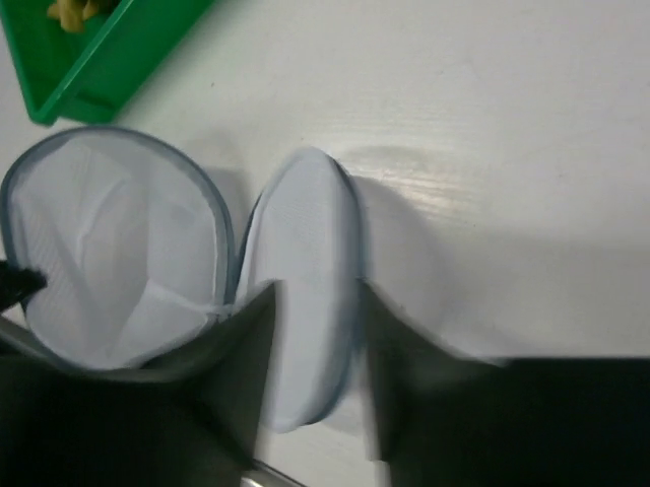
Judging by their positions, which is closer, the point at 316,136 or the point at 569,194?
the point at 569,194

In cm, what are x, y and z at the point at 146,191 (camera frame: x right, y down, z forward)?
(-13.3, -3.6, 28.4)

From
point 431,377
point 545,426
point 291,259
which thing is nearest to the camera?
point 545,426

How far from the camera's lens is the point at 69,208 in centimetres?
27.2

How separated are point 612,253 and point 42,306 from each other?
0.33 metres

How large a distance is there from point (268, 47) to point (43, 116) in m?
0.22

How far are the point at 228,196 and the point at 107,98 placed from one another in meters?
0.17

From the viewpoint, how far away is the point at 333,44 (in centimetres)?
28.7

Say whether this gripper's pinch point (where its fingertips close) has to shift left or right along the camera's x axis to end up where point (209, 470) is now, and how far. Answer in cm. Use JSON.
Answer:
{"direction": "left", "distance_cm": 1.8}

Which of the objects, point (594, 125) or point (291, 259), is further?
point (291, 259)

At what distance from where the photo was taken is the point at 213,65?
34.2 cm

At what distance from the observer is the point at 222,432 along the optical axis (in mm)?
78

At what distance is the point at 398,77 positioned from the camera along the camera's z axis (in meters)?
0.26

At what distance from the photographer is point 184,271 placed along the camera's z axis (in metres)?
0.28

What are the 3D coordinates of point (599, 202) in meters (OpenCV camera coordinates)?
(0.137, -0.020, 0.204)

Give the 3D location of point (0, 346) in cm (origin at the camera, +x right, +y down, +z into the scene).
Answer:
(-39.0, 12.3, 46.3)

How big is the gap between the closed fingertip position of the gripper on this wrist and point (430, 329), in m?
0.12

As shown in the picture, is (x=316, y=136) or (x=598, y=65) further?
(x=316, y=136)

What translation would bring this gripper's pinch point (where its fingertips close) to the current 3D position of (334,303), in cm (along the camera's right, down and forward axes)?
(0.6, 2.3, 11.4)

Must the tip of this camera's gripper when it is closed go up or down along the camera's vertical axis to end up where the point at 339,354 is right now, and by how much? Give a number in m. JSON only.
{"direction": "down", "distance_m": 0.055}

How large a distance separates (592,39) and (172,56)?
0.34m

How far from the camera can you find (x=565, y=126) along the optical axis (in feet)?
0.70

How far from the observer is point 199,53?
0.35 m

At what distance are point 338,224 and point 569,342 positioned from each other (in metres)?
0.15

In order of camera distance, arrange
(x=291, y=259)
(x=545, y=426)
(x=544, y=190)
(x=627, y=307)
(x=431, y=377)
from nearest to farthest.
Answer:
1. (x=545, y=426)
2. (x=431, y=377)
3. (x=627, y=307)
4. (x=544, y=190)
5. (x=291, y=259)

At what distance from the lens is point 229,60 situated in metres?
0.33

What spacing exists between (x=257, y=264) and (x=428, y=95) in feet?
0.54
